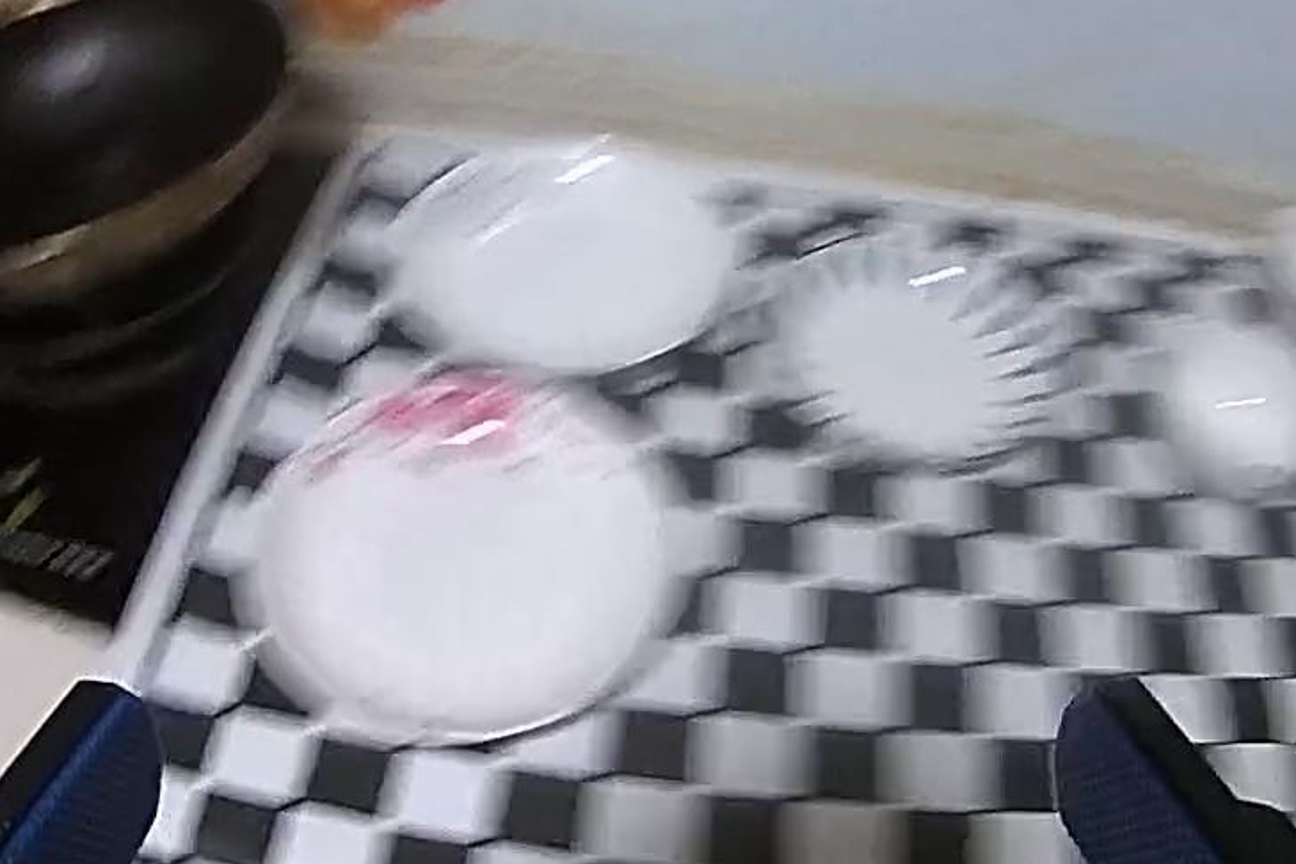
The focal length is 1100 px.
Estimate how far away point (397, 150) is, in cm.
81.5
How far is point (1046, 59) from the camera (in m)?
0.725
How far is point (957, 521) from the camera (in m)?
0.595
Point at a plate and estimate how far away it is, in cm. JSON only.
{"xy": [464, 569], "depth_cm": 56.2}
